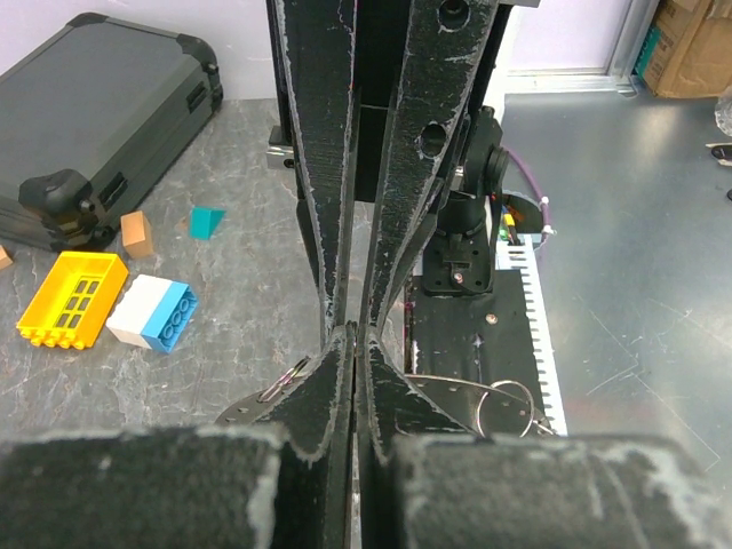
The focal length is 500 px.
(1) Can you tell me whether pixel (461, 264) or pixel (329, 430) is closer to the camera?
Solution: It's pixel (329, 430).
(2) Can you tell me whether pixel (706, 439) or pixel (0, 61) is closer to the camera?
Solution: It's pixel (706, 439).
(3) Can you tell me whether pixel (190, 352) or pixel (583, 41) is closer to the camera?
Solution: It's pixel (190, 352).
(4) distance from camera to pixel (668, 340)? Answer in cm.
Solution: Roughly 45.4cm.
(5) how far is pixel (583, 41) from pixel (0, 61) in real life
Answer in cm.
Solution: roughly 88.4cm
(6) Give an estimate of the distance between pixel (190, 352) and pixel (706, 439). Answer in cm.
Solution: Somewhere around 45.8cm.
(7) Find the real distance, not the image one, between pixel (668, 340) and pixel (461, 264). Answer in cm.
Solution: Estimated: 20.2cm.
